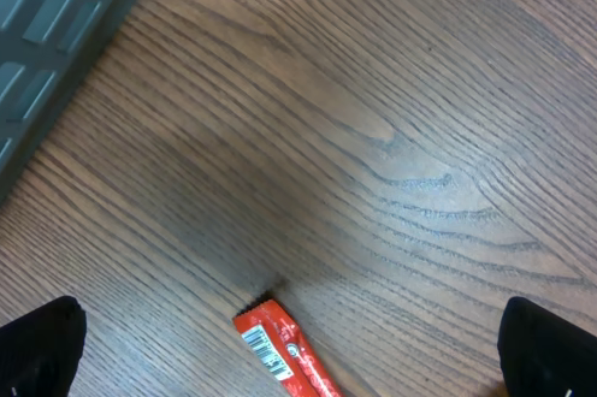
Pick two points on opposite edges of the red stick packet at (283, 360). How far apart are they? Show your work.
Physical span ≈ 2.6 cm
Endpoints: (270, 371), (306, 342)
Span in pixels = √((306 - 270)² + (371 - 342)²) = 46 px
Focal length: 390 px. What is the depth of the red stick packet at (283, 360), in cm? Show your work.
Depth = focal length × physical span / span in pixels = 390 × 2.6 / 46 = 22.0 cm
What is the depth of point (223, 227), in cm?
22.5
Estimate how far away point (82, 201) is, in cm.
22.6
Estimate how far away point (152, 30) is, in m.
0.217
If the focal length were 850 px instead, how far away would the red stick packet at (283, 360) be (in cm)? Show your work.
Depth = focal length × physical span / span in pixels = 850 × 2.6 / 46 = 48.0 cm
